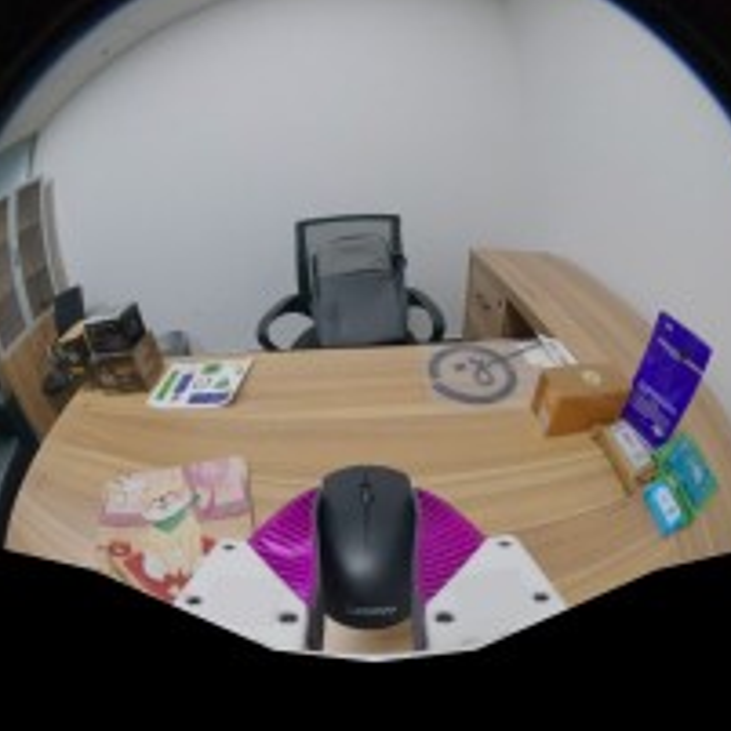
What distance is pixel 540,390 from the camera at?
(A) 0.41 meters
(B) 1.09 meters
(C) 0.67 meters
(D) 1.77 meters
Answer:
(A)
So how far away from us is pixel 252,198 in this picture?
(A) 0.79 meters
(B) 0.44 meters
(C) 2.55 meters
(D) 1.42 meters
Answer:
(D)
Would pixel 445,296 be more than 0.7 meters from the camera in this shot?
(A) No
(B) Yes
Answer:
(B)
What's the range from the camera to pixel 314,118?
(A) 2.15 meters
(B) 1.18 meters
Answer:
(B)
